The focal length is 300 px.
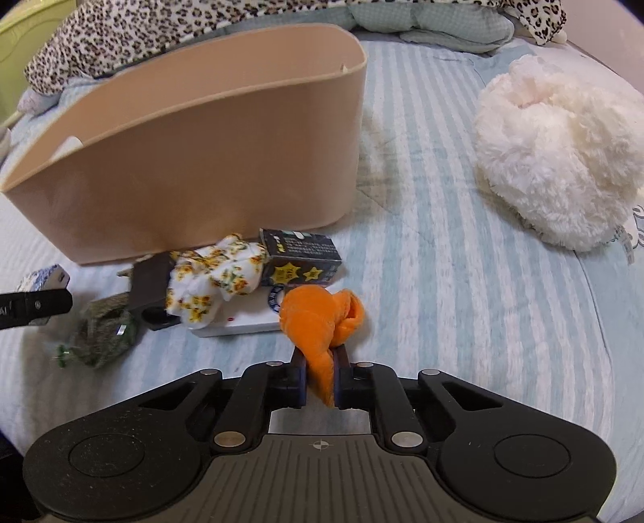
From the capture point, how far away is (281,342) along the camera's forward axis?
0.18 meters

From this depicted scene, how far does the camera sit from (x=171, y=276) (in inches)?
6.23

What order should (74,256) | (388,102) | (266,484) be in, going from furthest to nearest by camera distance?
(388,102)
(74,256)
(266,484)

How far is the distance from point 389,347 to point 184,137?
16.0cm

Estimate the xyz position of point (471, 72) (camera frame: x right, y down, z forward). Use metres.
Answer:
(0.279, -0.387, 0.400)

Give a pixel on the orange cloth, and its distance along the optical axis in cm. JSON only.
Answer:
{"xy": [322, 318], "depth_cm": 12.4}

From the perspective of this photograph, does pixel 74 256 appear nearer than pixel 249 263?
No

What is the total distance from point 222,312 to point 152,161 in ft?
0.31

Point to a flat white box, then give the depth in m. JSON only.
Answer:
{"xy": [242, 322], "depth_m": 0.167}

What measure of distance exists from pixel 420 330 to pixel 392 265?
49 millimetres

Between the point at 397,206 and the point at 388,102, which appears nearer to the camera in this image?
the point at 397,206

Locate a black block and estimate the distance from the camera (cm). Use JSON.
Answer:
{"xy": [149, 290], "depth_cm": 16.6}

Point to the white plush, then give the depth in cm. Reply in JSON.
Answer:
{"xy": [560, 153], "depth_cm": 15.2}

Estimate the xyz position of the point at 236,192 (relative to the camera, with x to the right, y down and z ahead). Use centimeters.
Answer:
(-4.8, -5.2, 16.5)

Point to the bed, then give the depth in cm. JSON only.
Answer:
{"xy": [463, 282], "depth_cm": 18.7}

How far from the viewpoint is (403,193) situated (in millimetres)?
228

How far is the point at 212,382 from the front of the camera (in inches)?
3.25

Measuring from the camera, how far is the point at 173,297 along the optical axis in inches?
6.02

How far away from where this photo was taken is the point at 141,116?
269 mm

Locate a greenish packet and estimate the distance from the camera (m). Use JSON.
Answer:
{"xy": [105, 330], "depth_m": 0.159}

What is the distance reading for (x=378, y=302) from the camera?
186 mm

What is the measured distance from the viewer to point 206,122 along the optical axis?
12.0 cm

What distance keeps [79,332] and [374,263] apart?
21.6 centimetres
